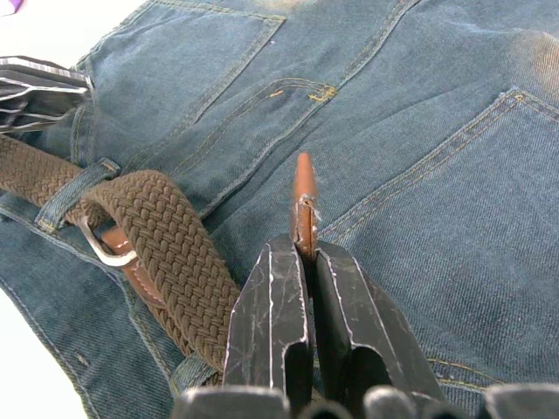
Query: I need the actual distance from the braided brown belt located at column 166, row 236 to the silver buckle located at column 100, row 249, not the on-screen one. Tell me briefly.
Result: Approximately 45mm.
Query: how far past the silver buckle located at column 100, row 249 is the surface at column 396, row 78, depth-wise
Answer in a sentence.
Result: The gap is 56mm.
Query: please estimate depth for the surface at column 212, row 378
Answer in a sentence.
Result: The depth is 136mm.
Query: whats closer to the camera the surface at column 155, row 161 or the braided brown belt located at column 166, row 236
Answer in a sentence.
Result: The braided brown belt located at column 166, row 236 is the nearer one.
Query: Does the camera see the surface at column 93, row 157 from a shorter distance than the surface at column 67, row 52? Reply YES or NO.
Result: YES
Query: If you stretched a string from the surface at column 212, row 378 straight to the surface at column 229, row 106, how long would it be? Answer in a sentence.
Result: My estimate is 171mm.
